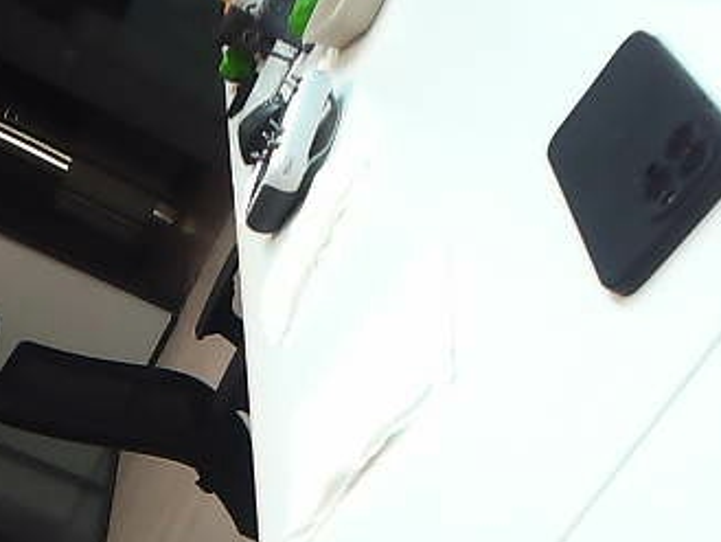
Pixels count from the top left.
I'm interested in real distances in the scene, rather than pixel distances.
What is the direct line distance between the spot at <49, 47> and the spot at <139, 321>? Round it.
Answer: In the real scene, the spot at <49, 47> and the spot at <139, 321> are separated by 152 cm, point to point.
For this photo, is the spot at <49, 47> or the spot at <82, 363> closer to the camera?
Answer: Weighing the spot at <49, 47> against the spot at <82, 363> for camera distance, the nearer is the spot at <82, 363>.
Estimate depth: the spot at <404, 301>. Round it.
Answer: The spot at <404, 301> lies at roughly 69 cm from the camera.
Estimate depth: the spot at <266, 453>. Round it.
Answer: The spot at <266, 453> has a depth from the camera of 81 cm.
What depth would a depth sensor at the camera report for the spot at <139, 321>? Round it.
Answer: The spot at <139, 321> sits 549 cm from the camera.
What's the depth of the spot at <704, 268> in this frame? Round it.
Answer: The distance between the lens and the spot at <704, 268> is 42 cm.
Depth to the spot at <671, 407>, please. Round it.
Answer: Seen from the camera, the spot at <671, 407> lies at a depth of 39 cm.
